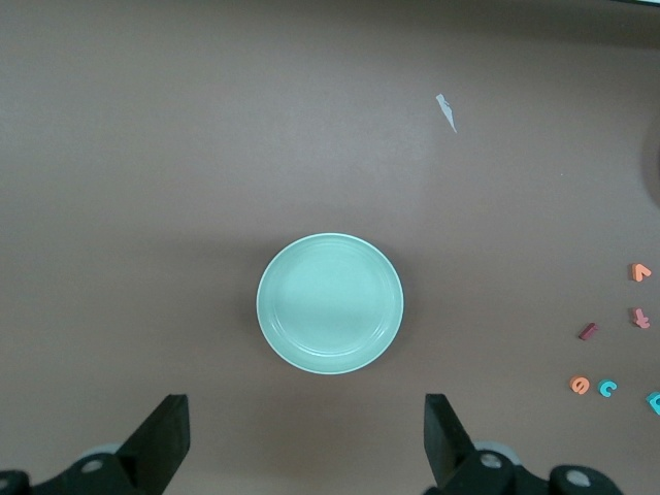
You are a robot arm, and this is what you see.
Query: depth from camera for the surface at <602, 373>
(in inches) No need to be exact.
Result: Around 23 inches.
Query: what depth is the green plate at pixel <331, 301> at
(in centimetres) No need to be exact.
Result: Maybe 55 centimetres.
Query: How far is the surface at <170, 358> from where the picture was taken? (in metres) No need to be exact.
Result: About 0.57 metres.
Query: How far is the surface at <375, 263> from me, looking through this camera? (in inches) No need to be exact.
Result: 21 inches, roughly.
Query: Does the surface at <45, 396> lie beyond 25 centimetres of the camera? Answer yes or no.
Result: yes
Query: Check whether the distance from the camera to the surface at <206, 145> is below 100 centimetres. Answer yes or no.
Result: yes
